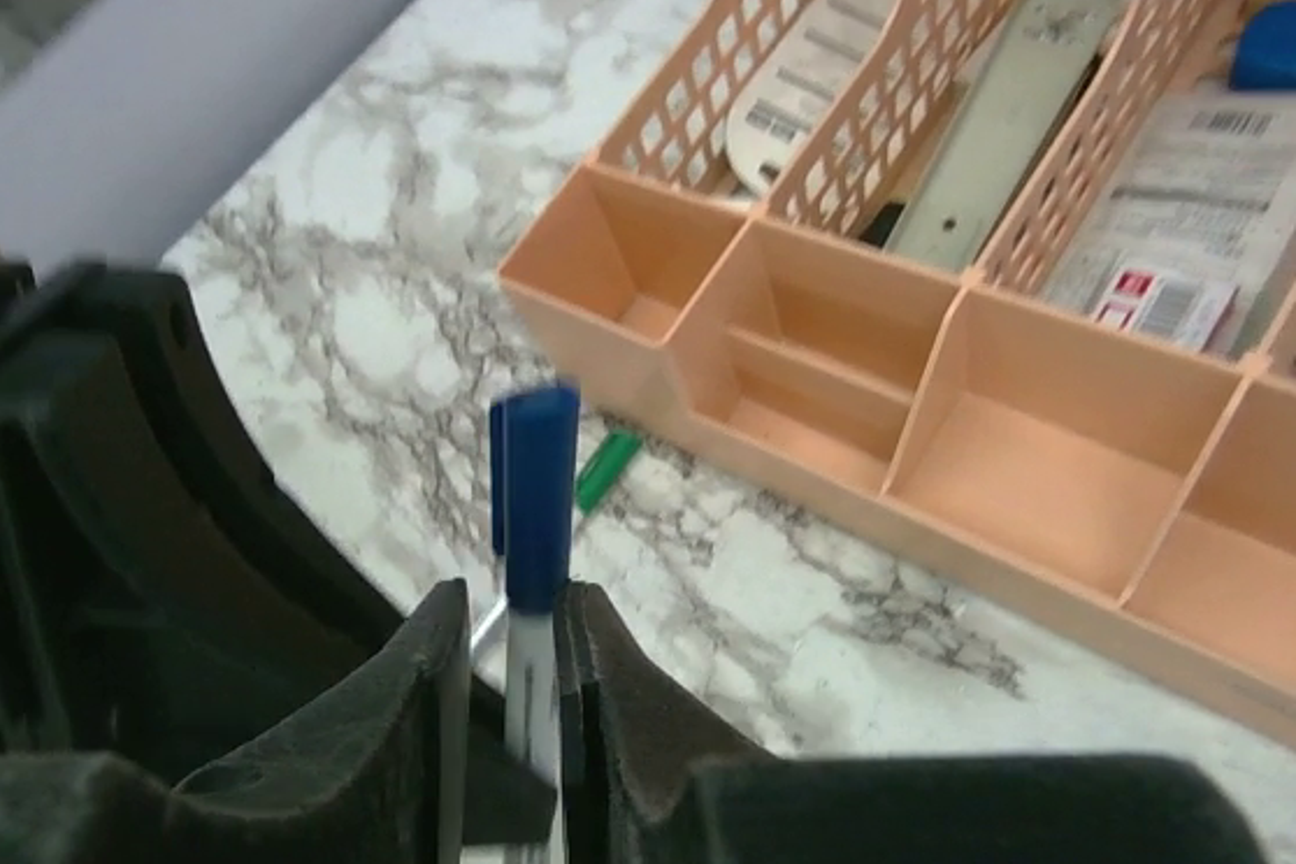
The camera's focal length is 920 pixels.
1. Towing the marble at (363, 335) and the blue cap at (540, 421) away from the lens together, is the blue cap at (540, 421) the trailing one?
yes
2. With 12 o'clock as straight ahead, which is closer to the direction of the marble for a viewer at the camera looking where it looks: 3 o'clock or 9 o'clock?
9 o'clock
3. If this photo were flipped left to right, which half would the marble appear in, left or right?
right
